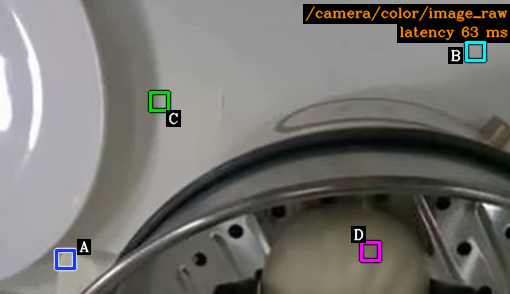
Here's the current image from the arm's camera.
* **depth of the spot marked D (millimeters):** 216
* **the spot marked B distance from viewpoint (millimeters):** 334
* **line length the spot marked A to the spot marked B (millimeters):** 286
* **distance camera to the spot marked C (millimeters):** 378
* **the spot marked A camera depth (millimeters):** 274
